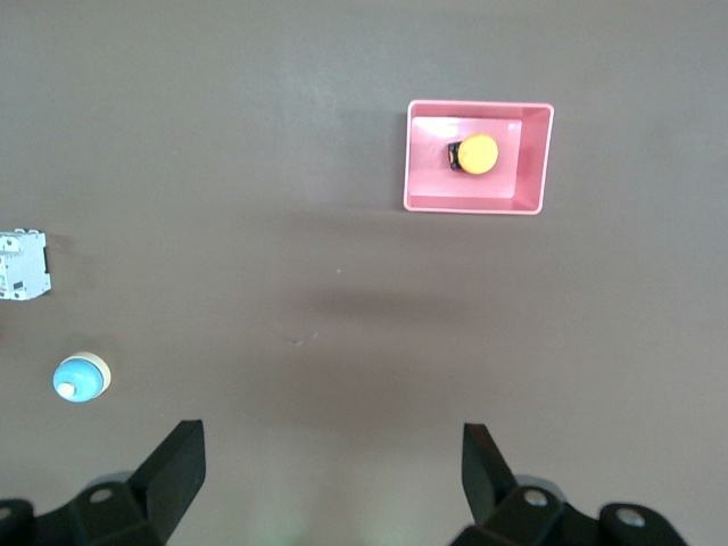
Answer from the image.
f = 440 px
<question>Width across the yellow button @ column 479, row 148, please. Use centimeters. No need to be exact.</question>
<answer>~4 cm</answer>
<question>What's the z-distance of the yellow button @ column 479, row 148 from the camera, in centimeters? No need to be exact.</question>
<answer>~43 cm</answer>
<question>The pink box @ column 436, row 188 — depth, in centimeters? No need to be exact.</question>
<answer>~52 cm</answer>
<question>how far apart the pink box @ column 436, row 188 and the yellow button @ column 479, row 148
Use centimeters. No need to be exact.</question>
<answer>~10 cm</answer>
